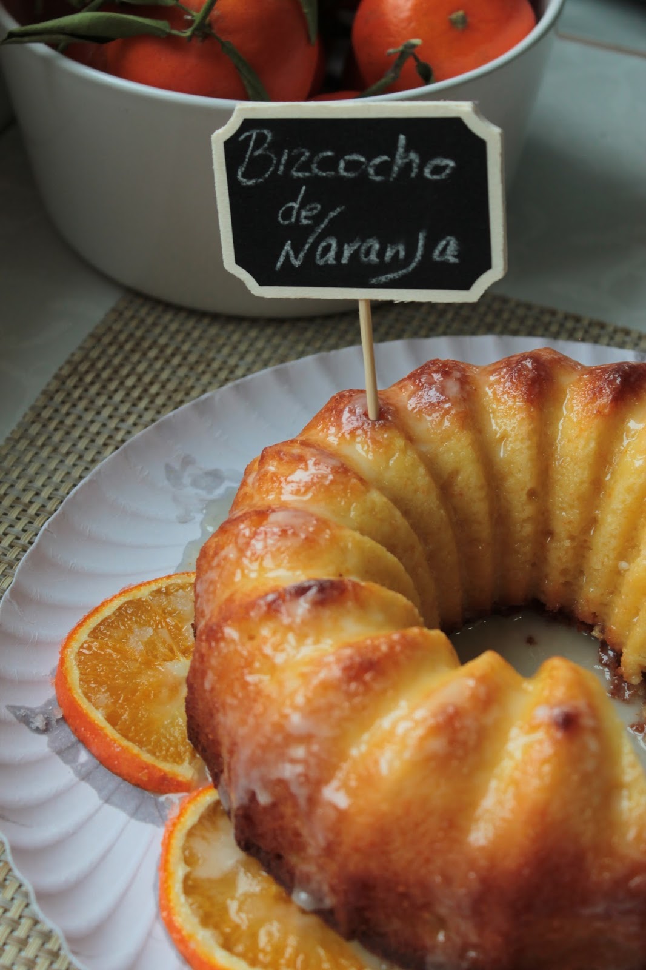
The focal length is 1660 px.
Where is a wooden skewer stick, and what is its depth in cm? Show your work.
Position in the image: (369, 358)
Endpoints: (364, 300), (374, 420)
Apparent size = √((374 - 364)² + (420 - 300)²) = 120 px
Actual size ≈ 3.2 cm
Depth = focal length · actual size / apparent size = 1660 · 3.2 / 120 = 44.3 cm
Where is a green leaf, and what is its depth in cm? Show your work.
Position in the image: (245, 72)
Endpoints: (214, 33), (264, 100)
Apparent size = √((264 - 214)² + (100 - 33)²) = 84 px
Actual size ≈ 2.6 cm
Depth = focal length · actual size / apparent size = 1660 · 2.6 / 84 = 51.4 cm
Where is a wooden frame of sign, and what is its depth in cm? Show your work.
Position in the image: (361, 200)
Endpoints: (216, 188), (503, 208)
Apparent size = √((503 - 216)² + (208 - 188)²) = 288 px
Actual size ≈ 7.4 cm
Depth = focal length · actual size / apparent size = 1660 · 7.4 / 288 = 42.7 cm
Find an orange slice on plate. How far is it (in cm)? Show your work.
Position in the image: (135, 683)
Endpoints: (131, 588), (140, 786)
Apparent size = √((140 - 131)² + (786 - 588)²) = 198 px
Actual size ≈ 5.4 cm
Depth = focal length · actual size / apparent size = 1660 · 5.4 / 198 = 45.3 cm
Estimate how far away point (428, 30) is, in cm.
54.4
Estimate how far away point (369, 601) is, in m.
0.41
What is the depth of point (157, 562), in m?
0.50
